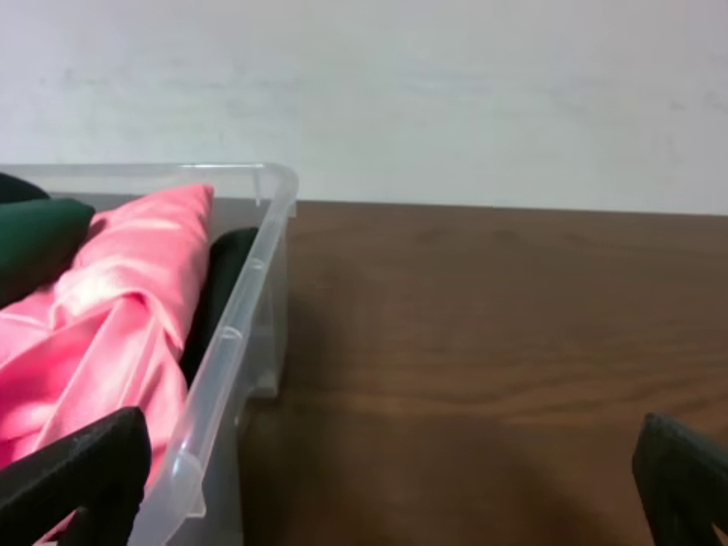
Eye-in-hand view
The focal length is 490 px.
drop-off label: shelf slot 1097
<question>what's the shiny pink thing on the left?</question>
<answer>it's a piece of smooth, crumpled pink fabric.</answer>
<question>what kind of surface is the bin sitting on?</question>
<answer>it's on a dark brown surface with a wood grain look.</answer>
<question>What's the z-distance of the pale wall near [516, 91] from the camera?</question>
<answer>I'd estimate 54 centimetres.</answer>
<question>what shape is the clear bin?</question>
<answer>boxy with a rounded corner</answer>
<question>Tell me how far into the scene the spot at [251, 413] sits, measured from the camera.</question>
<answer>33 centimetres from the camera.</answer>
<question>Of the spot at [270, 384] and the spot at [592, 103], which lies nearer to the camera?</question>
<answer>The spot at [270, 384] sits closer.</answer>
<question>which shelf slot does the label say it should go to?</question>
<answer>it should go to shelf slot 1097.</answer>
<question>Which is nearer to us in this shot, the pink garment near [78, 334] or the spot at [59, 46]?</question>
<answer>Looks like the pink garment near [78, 334].</answer>
